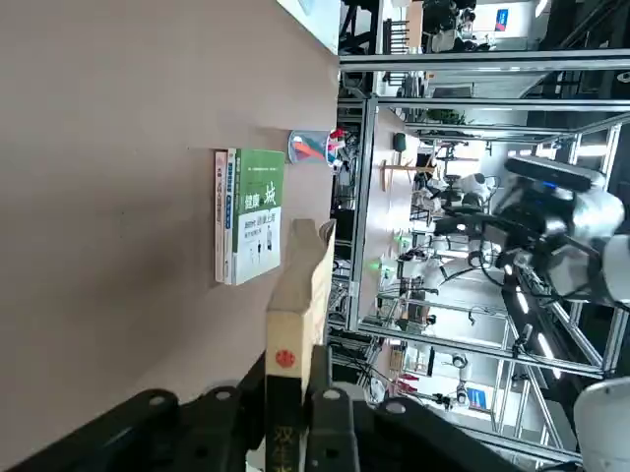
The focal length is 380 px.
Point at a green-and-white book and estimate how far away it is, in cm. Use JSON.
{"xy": [259, 176], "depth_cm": 69.4}
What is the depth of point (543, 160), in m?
0.47
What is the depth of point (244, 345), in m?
0.82
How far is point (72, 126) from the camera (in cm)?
38.9
